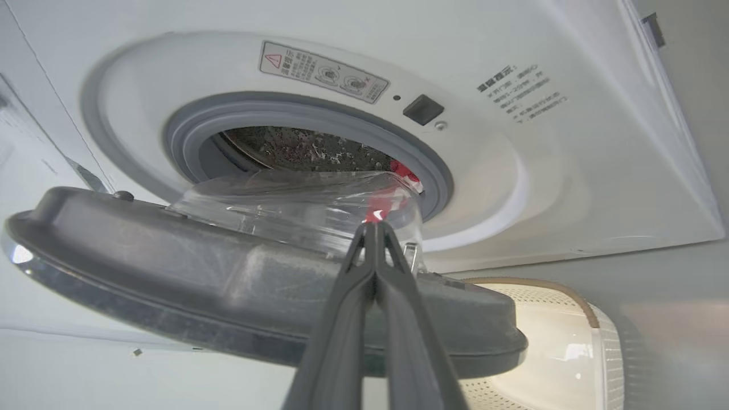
closer one? the machine at 569,171 / pixel 594,127
Pixel 594,127 is closest.
If you stretched a string from the machine at 569,171 straight to pixel 594,127, how long would it be? No need to be exact.
It comes to 0.05 m.
Calculate the distance from pixel 271,58 to pixel 191,44. No need to be exact.
The distance is about 0.05 m.
Could you check which is nearer to the camera, pixel 191,44 or pixel 449,257?
Going with pixel 191,44.
Could you check which is nearer to the camera, pixel 553,167 or pixel 651,147?
Pixel 651,147 sits closer.
From this vantage point, how far off is pixel 355,122? No need to be exact.
I'd estimate 0.22 m.
Along the viewing direction, how far away is pixel 271,58? No need to be exact.
Its depth is about 0.17 m.
